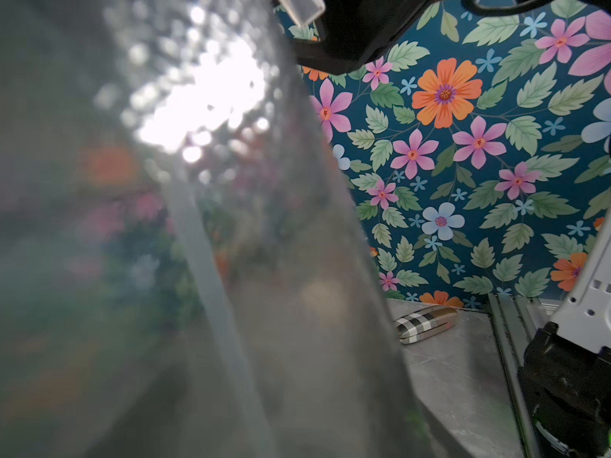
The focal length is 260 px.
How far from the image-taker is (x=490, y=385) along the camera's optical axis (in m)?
0.458

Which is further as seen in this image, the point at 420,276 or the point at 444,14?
the point at 420,276

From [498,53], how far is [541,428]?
543mm

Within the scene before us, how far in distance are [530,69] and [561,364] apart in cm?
44.8

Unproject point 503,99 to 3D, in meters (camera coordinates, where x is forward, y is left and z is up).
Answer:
(0.506, -0.362, 0.223)

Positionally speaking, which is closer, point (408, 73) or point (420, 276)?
point (408, 73)

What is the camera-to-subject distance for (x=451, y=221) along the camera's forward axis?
2.008ft

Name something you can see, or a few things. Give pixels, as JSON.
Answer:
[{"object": "dip tube", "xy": [215, 296]}]

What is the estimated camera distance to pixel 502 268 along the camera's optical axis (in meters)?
0.609

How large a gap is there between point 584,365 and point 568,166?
376 mm

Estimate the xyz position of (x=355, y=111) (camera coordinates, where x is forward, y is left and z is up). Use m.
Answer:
(0.596, -0.111, 0.251)

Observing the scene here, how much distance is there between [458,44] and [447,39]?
0.070 feet

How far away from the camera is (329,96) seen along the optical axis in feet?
1.967

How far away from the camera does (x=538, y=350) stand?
33.0 cm

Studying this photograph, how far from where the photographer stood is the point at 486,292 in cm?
63.9

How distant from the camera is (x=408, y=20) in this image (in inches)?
5.02

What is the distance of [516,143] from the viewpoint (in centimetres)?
52.3

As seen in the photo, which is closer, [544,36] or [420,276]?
[544,36]
